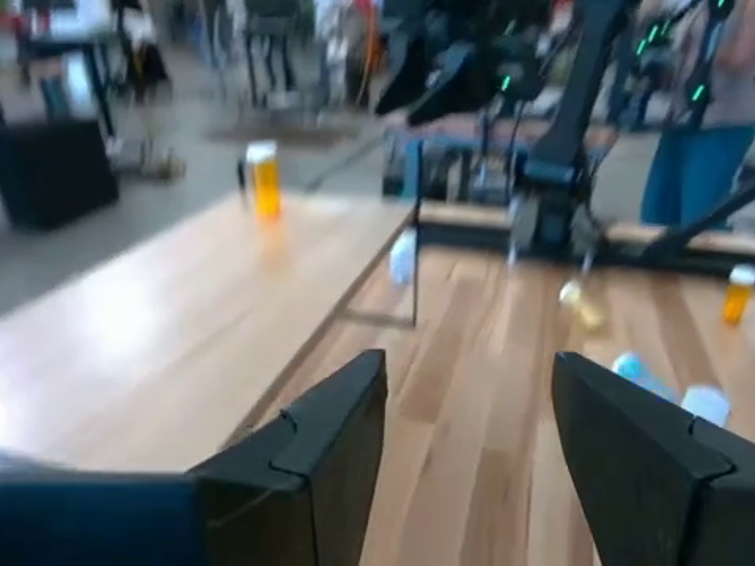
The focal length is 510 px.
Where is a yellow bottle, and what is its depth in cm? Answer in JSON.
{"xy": [746, 272], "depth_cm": 59.9}
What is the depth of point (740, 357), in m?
0.549
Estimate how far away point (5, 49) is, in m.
2.778
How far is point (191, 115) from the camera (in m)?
4.508
